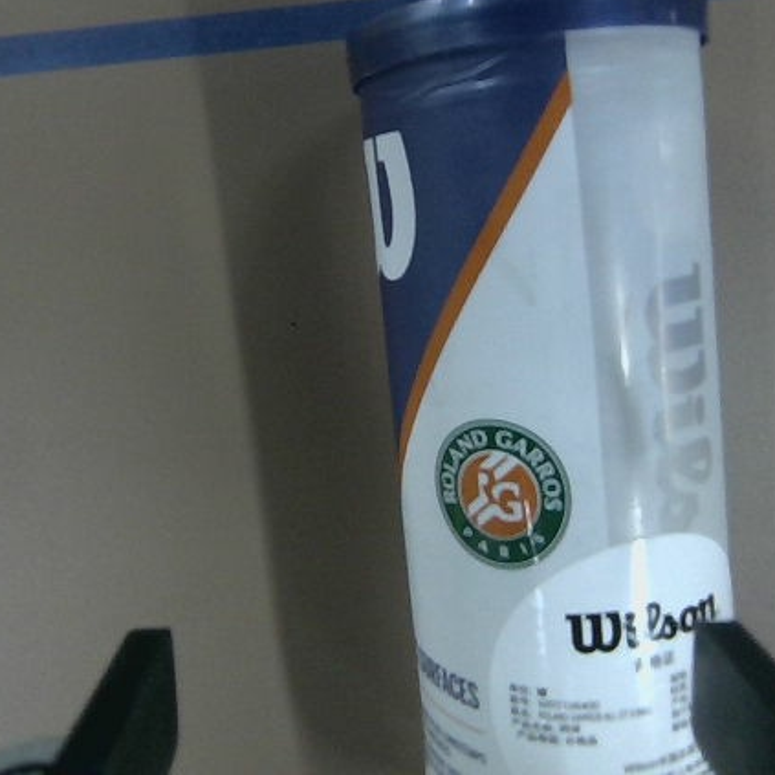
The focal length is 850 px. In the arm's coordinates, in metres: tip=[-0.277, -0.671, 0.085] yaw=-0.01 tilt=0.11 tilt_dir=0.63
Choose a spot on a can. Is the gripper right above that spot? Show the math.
Can: at (534, 147)
Where the gripper would land: (406, 588)
Offset right in the picture: about 0.022 m
Offset up in the picture: about 0.093 m
Picture right, in the arm's axes = (cos(yaw), sin(yaw)) = (cos(-0.01), sin(-0.01)) = (1.000, -0.010)
Picture up, in the arm's axes = (-sin(yaw), cos(yaw)) = (0.010, 1.000)
Move = offset right * picture right + offset up * picture up = 0.022 * (1.000, -0.010) + 0.093 * (0.010, 1.000) = (0.023, 0.093) m
Goal = tip + move = (-0.277, -0.671) + (0.023, 0.093) = (-0.254, -0.578) m
Length of the move = sqrt(0.023^2 + 0.093^2) = 0.096 m
Lined up (within 0.02 m)? 0.096 >= 0.02, so no
